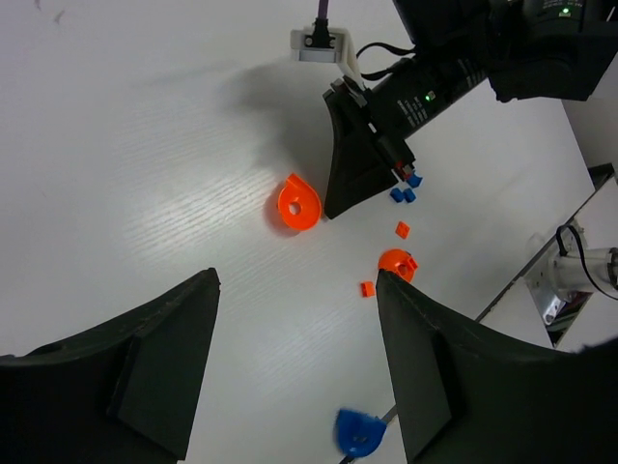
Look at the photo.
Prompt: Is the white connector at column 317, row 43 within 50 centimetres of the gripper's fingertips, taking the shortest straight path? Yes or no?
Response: yes

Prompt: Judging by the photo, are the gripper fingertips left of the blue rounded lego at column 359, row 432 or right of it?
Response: left

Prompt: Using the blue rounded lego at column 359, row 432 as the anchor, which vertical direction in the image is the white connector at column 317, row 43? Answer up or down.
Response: up

